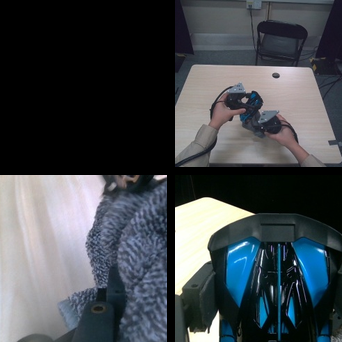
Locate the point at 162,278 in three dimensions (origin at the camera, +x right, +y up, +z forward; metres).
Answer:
(0.029, -0.008, 0.068)

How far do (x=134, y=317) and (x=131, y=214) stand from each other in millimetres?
49

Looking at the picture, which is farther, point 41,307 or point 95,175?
point 95,175

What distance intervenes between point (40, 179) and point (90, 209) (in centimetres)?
7.2

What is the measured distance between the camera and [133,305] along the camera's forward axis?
69mm

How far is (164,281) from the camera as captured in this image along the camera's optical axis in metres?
0.067

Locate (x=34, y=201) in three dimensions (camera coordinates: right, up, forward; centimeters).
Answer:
(-4.8, 5.8, 21.3)

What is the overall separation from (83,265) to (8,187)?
0.127 metres

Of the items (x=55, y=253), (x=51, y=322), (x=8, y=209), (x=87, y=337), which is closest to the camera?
(x=87, y=337)

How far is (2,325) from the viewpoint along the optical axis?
0.148 meters

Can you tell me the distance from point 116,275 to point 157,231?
2.8 centimetres

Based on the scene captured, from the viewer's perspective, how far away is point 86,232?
188 millimetres

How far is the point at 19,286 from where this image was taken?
16.3 cm

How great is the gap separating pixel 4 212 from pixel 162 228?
17.3 centimetres

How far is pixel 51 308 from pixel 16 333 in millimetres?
29

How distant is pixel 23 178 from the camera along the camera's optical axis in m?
0.234

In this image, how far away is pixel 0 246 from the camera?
185 mm

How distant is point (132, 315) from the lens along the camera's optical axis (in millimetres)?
67

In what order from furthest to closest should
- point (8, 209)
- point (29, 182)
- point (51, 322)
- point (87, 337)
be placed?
point (29, 182), point (8, 209), point (51, 322), point (87, 337)

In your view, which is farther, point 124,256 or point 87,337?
point 124,256

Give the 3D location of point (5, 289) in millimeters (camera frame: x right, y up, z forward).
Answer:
(-59, -24, 163)

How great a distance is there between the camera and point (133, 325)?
0.065 meters

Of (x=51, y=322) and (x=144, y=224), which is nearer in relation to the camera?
(x=144, y=224)
